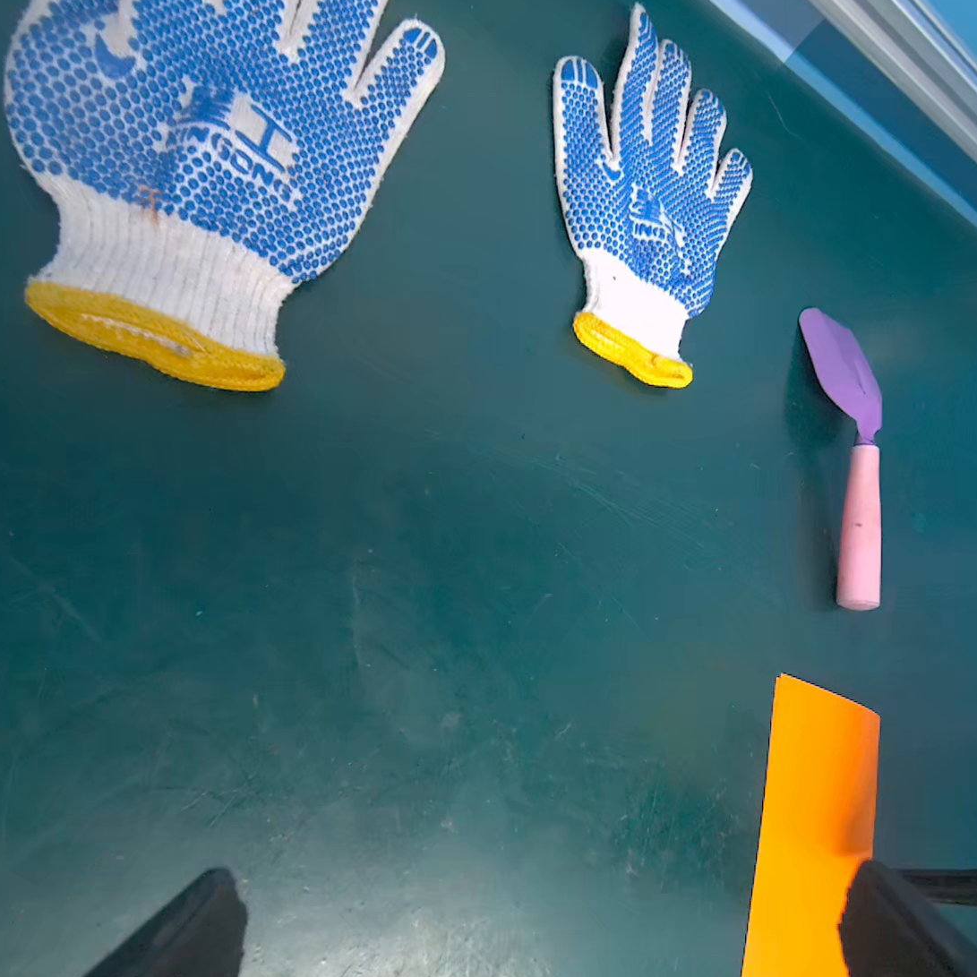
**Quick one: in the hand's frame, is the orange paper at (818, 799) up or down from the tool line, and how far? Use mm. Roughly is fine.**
The gripper should go 209 millimeters down.

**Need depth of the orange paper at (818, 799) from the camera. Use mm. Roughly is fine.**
Its depth is about 363 millimeters.

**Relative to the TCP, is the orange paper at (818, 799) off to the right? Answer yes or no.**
Yes.

